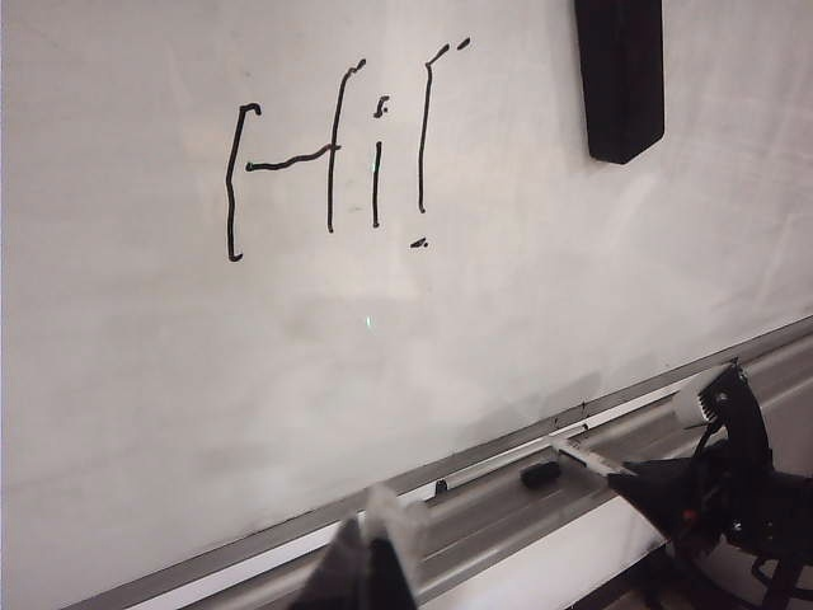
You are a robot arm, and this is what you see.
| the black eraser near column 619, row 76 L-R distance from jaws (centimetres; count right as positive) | 13.3 |
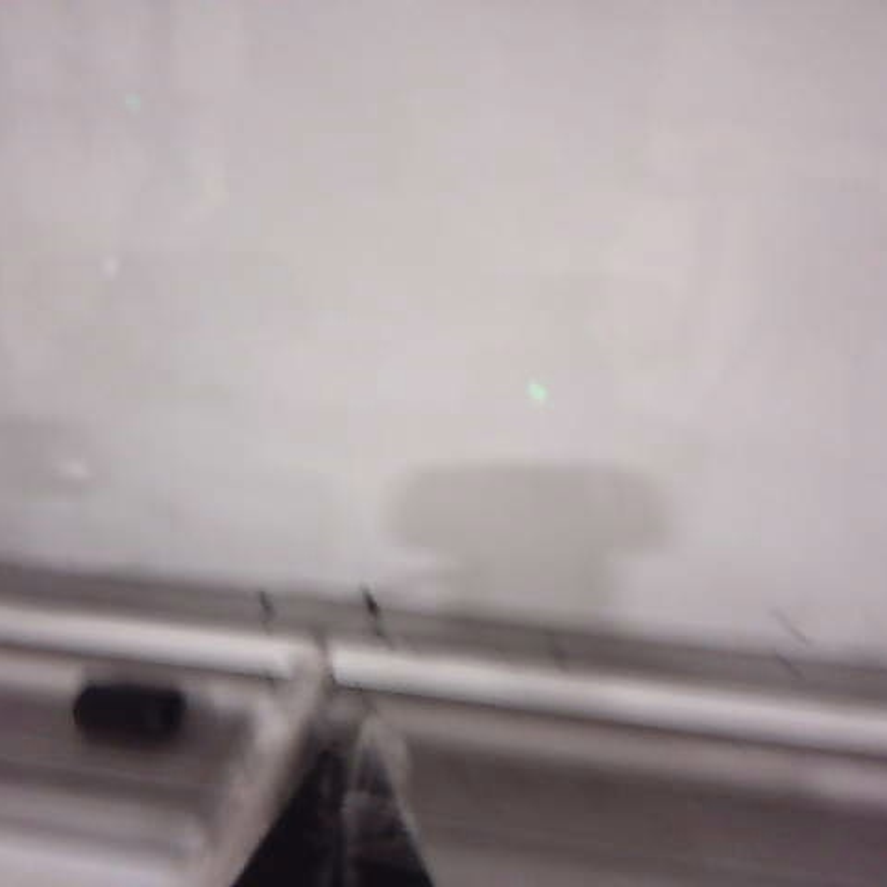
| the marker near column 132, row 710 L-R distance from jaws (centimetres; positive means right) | -9.0 |
